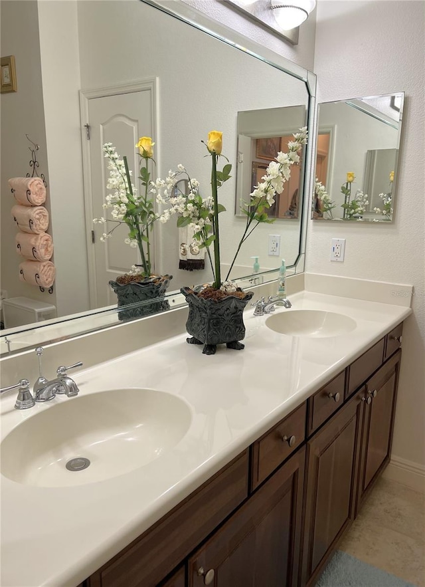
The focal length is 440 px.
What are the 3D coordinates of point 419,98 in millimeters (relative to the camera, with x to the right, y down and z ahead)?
(919, -864, 1956)

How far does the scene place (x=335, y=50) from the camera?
2158 millimetres

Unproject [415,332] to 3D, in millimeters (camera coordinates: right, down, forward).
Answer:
(981, 189, 2129)

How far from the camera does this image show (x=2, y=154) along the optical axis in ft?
3.48

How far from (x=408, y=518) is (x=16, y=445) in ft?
6.05

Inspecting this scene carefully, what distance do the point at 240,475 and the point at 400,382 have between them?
1.52 meters

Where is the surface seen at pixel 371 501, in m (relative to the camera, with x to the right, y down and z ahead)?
(0.77, 1.01, 2.13)

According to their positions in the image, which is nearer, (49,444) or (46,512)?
(46,512)

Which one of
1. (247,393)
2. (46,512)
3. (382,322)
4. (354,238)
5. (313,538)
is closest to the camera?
(46,512)

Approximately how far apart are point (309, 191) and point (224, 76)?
81cm

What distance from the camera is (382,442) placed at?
208cm

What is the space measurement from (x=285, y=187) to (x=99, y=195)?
1.19 metres

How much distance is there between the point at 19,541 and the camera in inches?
25.4

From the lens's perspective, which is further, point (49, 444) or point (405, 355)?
point (405, 355)

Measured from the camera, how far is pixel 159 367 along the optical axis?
52.5 inches

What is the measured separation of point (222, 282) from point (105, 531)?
1.03m

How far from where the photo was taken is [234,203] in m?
1.99

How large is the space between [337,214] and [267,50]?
836 millimetres

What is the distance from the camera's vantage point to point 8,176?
1088mm

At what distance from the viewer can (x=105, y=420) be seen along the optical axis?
3.77ft

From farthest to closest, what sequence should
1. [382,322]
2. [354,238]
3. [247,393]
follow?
[354,238], [382,322], [247,393]

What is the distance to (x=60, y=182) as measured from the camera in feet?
3.99
